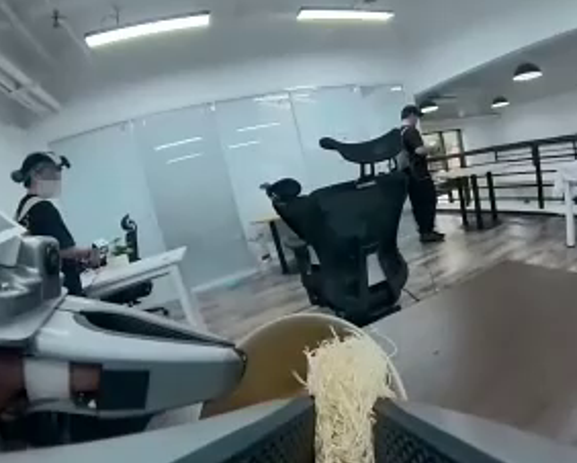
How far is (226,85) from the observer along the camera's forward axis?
155.92 inches

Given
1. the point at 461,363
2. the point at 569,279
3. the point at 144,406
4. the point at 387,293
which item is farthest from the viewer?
the point at 387,293

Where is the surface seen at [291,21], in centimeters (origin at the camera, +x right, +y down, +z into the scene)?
(-5.3, -295.8, 398.2)

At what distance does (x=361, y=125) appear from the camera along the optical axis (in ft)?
14.464

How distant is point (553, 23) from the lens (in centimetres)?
216.7

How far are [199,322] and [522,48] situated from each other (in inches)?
170.10

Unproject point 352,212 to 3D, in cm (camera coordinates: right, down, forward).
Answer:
(28.4, -8.9, 135.7)

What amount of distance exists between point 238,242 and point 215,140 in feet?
4.426

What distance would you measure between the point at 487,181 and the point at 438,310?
3506mm

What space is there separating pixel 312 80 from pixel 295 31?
2.494 ft

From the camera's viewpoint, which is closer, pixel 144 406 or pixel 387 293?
pixel 144 406

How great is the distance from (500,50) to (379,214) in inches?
132.75

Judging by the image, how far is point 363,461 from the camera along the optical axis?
87 mm

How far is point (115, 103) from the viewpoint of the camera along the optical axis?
3.671m

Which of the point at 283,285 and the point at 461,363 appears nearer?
the point at 461,363

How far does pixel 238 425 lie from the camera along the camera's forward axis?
0.256 feet

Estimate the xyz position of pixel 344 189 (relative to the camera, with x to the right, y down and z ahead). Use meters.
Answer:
(0.237, -0.182, 1.307)

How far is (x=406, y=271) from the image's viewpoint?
4.992 feet

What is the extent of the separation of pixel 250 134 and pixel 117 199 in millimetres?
1864

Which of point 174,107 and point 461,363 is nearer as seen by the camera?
point 461,363

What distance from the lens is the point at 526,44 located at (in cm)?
256.4

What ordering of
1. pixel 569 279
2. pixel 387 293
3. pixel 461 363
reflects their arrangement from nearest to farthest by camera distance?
pixel 461 363
pixel 569 279
pixel 387 293

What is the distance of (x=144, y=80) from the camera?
3.718 meters
